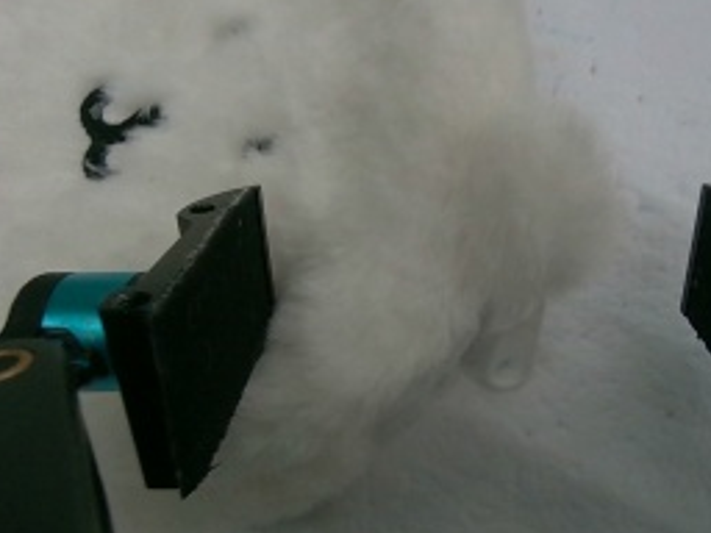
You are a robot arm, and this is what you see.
Farther one, the spot at pixel (265, 367) or the spot at pixel (145, 315)?
The spot at pixel (265, 367) is deeper.
Depth of the spot at pixel (276, 217) from the viewer (mm)? A rough figure will do.
Maybe 116 mm.
Can you tell how far the spot at pixel (509, 209) is from the camera (mm)? A rough figure will do.
107 mm, roughly.
Where along the depth axis is the spot at pixel (240, 92), counting from the camera (mm)? A rough figure will do.
About 141 mm.
How much is the distance from the spot at pixel (240, 92) to the spot at pixel (265, 367) (mm)? A rough figure will do.
Close to 69 mm.
